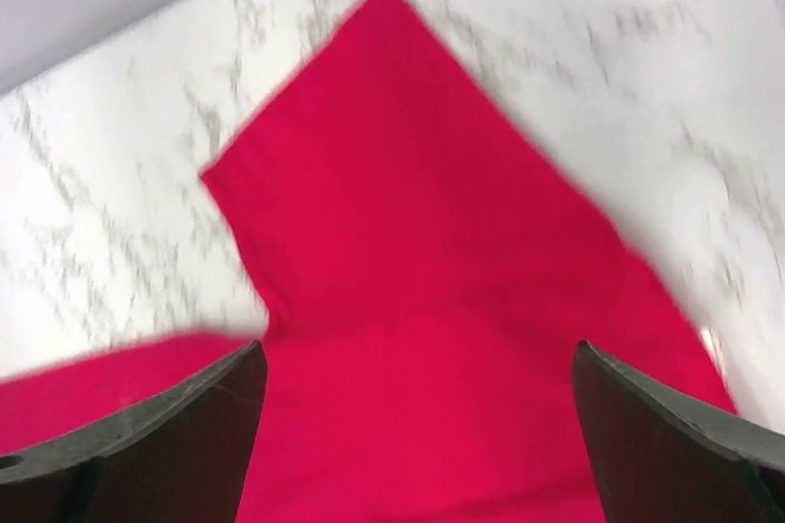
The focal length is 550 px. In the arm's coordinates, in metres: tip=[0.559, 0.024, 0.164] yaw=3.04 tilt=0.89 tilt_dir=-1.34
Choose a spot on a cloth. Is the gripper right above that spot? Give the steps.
Cloth: pixel (431, 269)
Going straight down, the gripper lands at: (522, 313)
Offset right in the image ≈ -0.050 m
Offset up in the image ≈ 0.022 m
Image right, in the arm's axes = (cos(yaw), sin(yaw)) = (cos(3.04), sin(3.04)) = (-0.995, 0.101)
Image up, in the arm's axes = (-sin(yaw), cos(yaw)) = (-0.101, -0.995)
Move = offset right * image right + offset up * image up = -0.050 * (-0.995, 0.101) + 0.022 * (-0.101, -0.995) = (0.048, -0.027) m
Goal = tip + move = (0.559, 0.024) + (0.048, -0.027) = (0.607, -0.003) m
Length of the move = sqrt(0.048^2 + (-0.027)^2) = 0.055 m
Lined up (within 0.02 m)? 0.055 >= 0.02, so no
